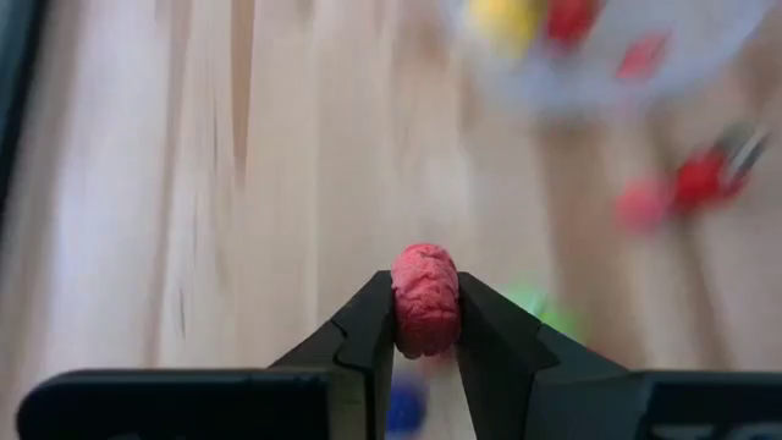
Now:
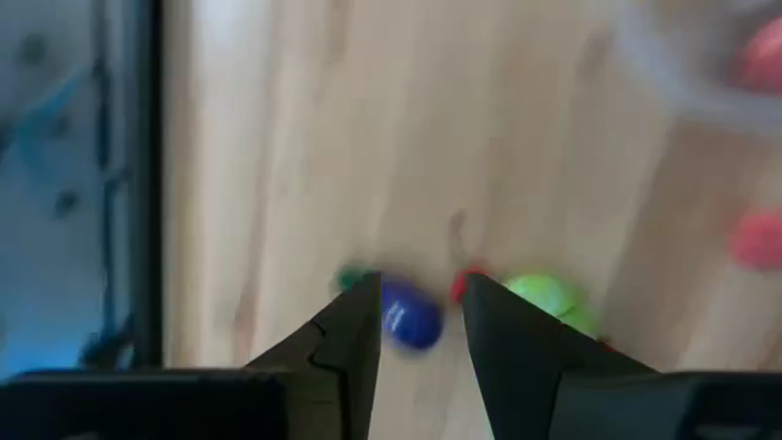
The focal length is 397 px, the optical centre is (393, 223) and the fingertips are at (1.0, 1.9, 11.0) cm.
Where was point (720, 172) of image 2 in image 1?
[588, 169]
